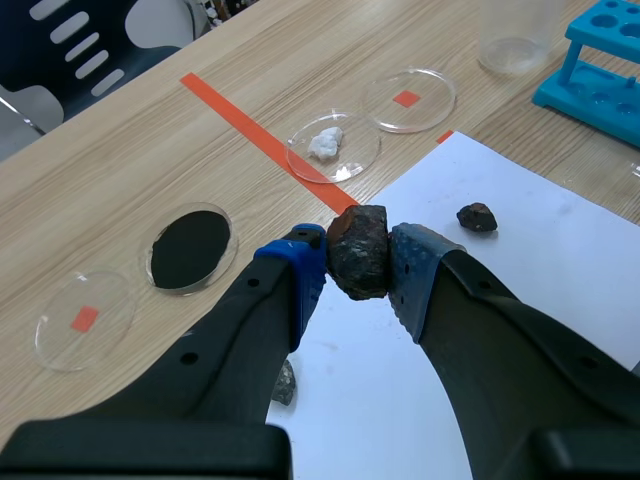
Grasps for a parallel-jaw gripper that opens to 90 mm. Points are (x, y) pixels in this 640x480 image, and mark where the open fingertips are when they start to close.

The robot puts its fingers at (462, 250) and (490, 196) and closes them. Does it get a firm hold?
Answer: Yes

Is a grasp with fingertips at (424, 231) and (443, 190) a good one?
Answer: No

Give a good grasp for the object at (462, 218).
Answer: [[451, 250], [497, 196]]

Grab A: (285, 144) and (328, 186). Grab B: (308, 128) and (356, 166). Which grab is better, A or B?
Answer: B

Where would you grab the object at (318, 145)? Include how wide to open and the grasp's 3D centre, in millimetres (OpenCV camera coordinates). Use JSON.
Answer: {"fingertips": [[307, 142], [346, 157]], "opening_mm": 46, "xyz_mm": [3, -92, 370]}

